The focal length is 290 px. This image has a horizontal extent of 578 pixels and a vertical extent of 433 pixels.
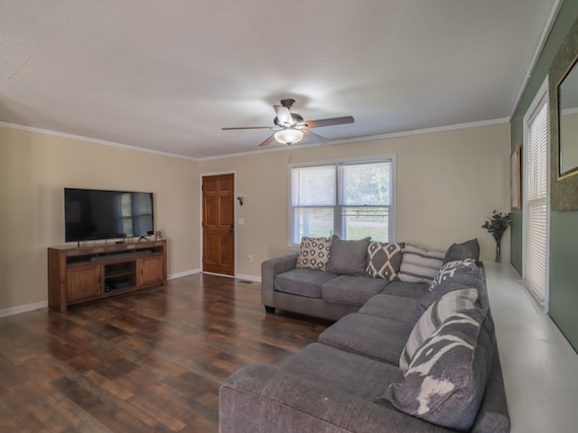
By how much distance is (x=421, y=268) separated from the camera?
3.35 m

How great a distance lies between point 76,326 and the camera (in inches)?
136

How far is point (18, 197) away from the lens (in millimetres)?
3923

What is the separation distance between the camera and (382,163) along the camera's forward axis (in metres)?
4.25

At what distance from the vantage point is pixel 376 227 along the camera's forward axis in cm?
431

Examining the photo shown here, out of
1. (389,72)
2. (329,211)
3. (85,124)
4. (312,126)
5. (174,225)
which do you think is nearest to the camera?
(389,72)

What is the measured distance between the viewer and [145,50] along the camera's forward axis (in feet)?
6.70

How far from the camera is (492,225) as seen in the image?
3390 mm

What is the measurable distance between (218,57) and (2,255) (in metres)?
3.88

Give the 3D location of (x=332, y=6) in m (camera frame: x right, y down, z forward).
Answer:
(0.24, -1.14, 1.58)

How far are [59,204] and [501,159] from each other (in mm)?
5932

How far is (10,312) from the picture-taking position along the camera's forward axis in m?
3.85

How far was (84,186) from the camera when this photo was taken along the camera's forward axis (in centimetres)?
452

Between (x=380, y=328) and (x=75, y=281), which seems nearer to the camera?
(x=380, y=328)

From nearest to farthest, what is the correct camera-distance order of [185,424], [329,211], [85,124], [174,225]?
[185,424], [85,124], [329,211], [174,225]

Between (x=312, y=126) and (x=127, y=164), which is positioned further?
(x=127, y=164)

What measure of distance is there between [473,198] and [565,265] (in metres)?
2.50

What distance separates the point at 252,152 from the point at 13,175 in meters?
3.33

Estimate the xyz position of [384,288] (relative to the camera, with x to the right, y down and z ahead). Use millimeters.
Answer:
(1064, 800, 3219)

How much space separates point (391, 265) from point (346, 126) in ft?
6.12

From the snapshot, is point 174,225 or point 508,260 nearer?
point 508,260

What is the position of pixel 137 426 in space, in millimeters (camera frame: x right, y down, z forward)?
(-926, 1291, 1829)

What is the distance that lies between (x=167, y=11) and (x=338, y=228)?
3534mm
